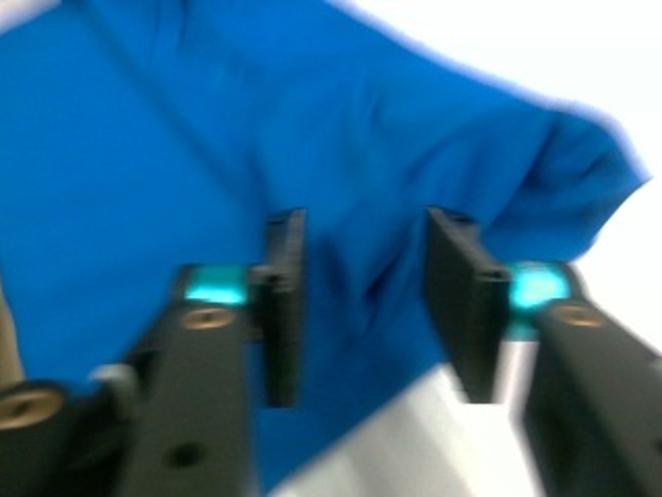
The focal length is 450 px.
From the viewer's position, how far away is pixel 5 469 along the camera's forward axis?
0.047 m

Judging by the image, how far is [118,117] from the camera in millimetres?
221

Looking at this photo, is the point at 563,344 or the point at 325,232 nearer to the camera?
the point at 563,344

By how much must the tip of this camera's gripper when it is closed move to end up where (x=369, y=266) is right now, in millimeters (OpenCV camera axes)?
(8, 0, 60)

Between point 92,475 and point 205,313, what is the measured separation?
1.09 inches

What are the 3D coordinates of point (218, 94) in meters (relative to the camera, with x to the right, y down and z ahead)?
(-0.056, -0.076, 0.221)

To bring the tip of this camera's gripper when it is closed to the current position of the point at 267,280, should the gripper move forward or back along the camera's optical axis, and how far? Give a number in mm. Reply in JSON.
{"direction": "back", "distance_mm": 27}

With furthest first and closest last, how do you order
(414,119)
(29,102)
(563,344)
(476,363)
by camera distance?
(29,102) > (414,119) > (476,363) > (563,344)

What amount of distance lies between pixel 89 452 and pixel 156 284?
0.452ft

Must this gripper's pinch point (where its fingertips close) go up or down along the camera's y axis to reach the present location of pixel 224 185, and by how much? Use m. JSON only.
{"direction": "up", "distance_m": 0.035}

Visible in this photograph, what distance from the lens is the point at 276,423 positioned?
164 millimetres

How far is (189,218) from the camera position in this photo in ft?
0.646

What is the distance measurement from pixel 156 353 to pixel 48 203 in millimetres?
177

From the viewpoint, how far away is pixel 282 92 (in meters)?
0.214

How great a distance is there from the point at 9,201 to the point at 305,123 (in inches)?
5.72

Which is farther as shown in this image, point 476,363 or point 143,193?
point 143,193

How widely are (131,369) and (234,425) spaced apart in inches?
0.98

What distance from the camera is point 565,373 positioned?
0.064 meters

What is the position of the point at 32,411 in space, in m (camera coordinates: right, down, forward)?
(-0.037, 0.020, 0.055)

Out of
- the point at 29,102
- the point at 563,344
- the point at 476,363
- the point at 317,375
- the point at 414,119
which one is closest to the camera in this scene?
the point at 563,344

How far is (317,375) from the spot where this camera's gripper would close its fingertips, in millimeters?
69

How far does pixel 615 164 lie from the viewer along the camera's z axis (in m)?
0.165

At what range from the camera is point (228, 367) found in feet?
0.202

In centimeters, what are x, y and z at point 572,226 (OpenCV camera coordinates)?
(9.0, -0.8, 16.9)

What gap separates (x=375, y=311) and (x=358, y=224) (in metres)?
0.034

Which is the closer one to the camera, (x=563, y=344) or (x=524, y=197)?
(x=563, y=344)

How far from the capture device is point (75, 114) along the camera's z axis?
0.223m
